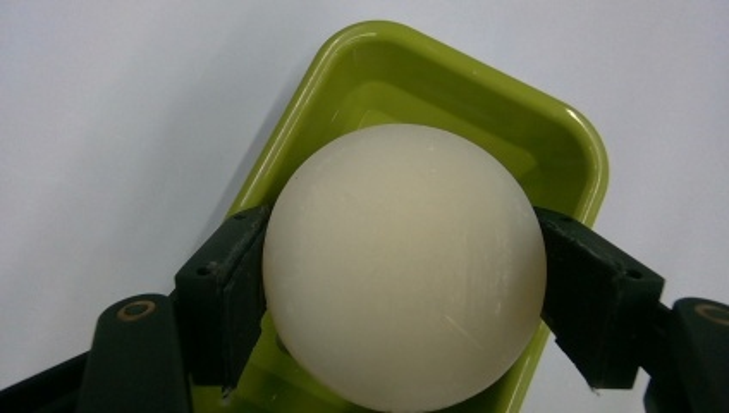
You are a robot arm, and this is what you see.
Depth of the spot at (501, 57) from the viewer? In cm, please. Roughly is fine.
15 centimeters, roughly.

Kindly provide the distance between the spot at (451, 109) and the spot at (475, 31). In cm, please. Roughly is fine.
Approximately 5 centimeters.

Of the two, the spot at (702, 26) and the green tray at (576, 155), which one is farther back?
It's the spot at (702, 26).

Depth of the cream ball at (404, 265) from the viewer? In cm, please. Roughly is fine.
It's about 7 centimeters away.

